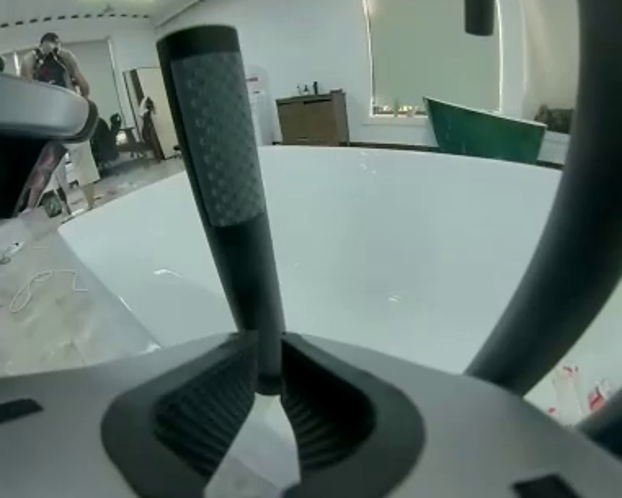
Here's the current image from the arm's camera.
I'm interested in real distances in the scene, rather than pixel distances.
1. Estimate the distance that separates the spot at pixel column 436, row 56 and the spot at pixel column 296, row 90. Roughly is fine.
219 cm.
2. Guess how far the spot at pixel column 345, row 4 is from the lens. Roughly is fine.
252 cm.
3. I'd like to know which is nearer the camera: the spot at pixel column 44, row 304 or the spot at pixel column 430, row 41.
The spot at pixel column 44, row 304.
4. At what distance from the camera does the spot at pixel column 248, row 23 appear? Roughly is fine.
305 cm.
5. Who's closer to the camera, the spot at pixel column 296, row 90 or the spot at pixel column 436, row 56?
The spot at pixel column 436, row 56.
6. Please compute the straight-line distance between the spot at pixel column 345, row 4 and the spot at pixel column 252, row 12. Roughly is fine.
164 cm.
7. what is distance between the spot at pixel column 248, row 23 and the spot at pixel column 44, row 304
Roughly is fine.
477 cm.
